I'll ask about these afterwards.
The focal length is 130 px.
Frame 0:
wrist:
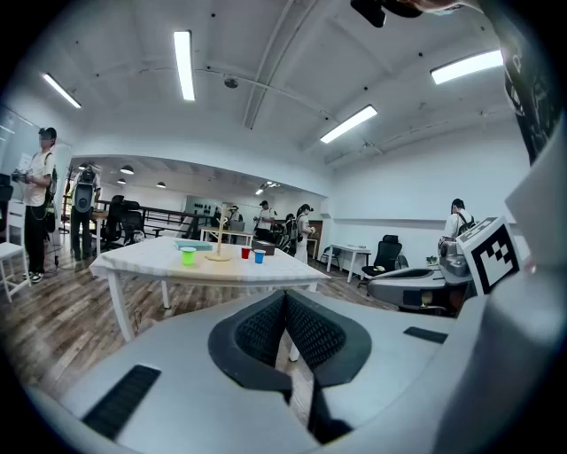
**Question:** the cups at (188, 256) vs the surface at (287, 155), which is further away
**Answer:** surface at (287, 155)

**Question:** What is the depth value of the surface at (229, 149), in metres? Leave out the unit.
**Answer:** 3.15

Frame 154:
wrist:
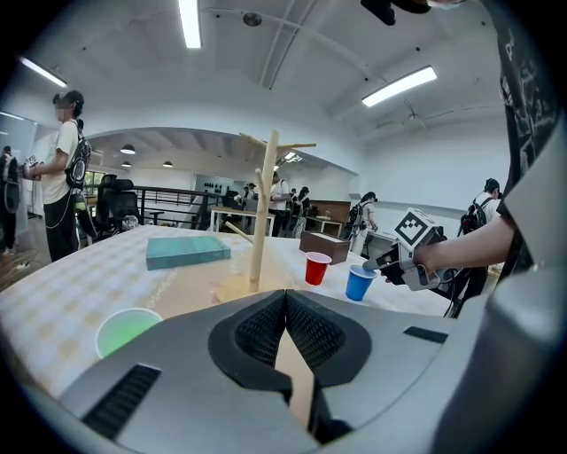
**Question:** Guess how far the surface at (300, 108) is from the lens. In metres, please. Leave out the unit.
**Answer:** 2.59

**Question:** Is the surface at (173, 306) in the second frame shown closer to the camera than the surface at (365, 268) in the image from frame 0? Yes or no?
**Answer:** Yes

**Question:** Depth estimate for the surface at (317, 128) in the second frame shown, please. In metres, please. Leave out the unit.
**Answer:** 2.82

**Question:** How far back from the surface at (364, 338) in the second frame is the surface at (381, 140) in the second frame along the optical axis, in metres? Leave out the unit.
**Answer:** 2.85

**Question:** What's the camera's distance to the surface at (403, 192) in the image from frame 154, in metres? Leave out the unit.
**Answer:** 2.48

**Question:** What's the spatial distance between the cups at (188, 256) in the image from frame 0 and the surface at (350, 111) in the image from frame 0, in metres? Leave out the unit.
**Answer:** 3.47

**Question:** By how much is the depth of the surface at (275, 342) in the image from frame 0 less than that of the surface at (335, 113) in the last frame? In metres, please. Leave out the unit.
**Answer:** 2.60

